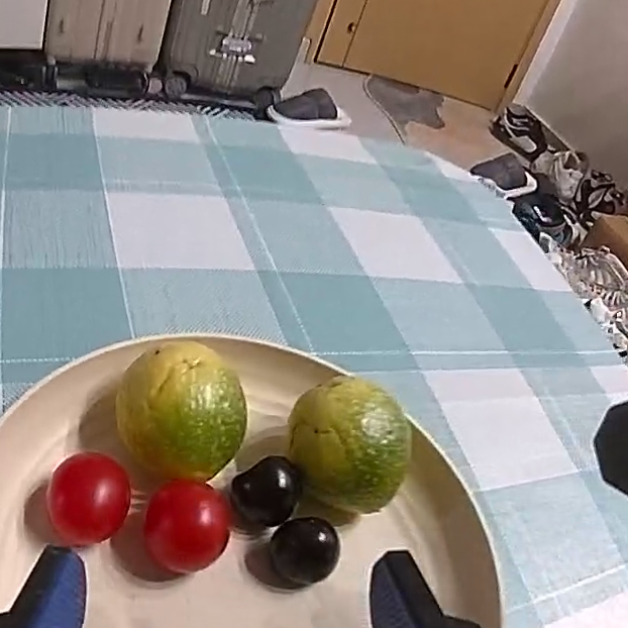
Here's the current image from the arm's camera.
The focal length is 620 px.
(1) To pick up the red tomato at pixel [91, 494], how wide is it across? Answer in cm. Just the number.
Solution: 3.2
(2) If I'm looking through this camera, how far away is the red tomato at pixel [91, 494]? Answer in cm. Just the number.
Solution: 22.9
